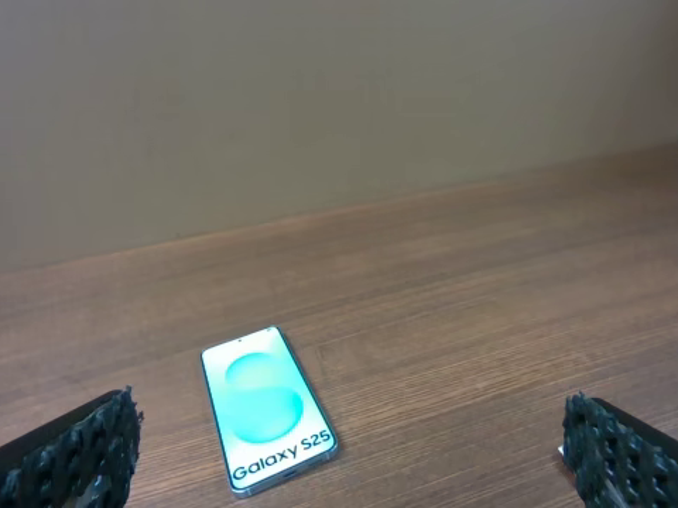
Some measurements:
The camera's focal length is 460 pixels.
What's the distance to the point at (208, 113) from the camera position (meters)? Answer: 0.557 meters
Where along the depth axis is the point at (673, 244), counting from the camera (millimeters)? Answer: 471 millimeters
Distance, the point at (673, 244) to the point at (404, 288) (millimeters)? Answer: 297 millimeters
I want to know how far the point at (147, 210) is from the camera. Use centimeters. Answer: 59.2 centimeters
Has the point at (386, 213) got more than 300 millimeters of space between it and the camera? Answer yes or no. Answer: Yes
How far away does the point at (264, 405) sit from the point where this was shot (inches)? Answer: 12.8 inches
